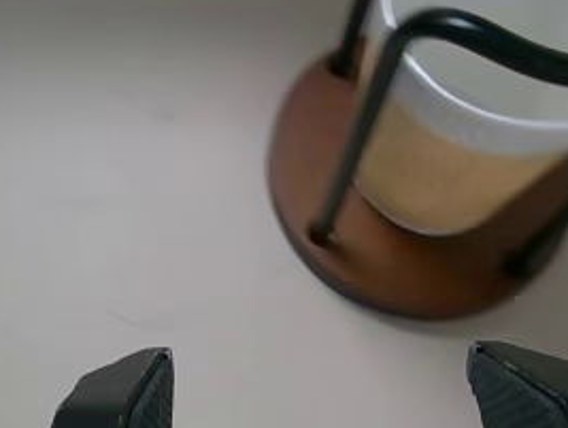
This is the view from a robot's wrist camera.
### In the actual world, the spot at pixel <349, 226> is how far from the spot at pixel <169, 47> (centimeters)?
8.6cm

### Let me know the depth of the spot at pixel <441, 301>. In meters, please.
The camera is 0.259m from the spot at pixel <441, 301>.

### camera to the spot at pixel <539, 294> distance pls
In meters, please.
About 0.267m.

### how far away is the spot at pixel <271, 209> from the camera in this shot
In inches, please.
Looks like 10.5in.

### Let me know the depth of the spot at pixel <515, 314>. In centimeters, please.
Depth: 26.4cm.

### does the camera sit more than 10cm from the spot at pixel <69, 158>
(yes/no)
yes

